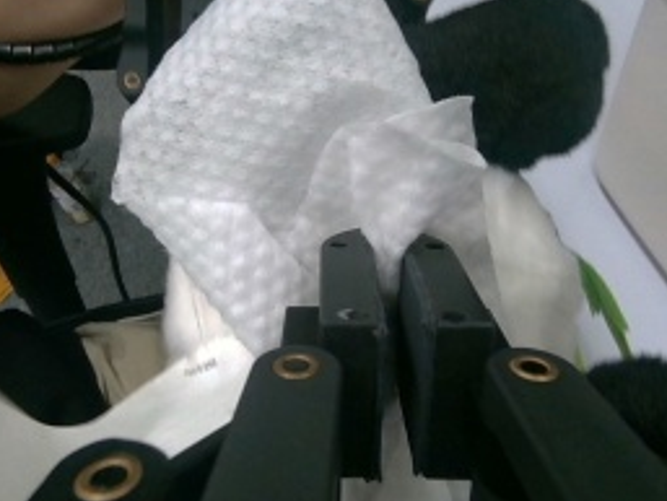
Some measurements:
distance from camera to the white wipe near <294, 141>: 109 mm
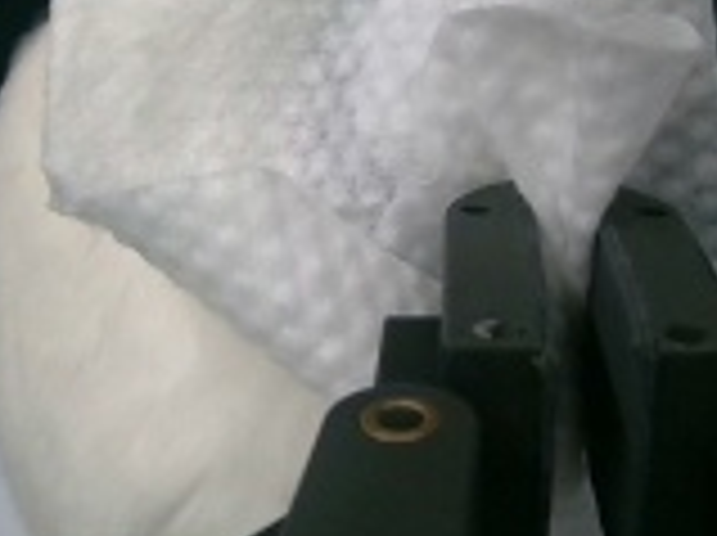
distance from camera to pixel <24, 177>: 154 mm
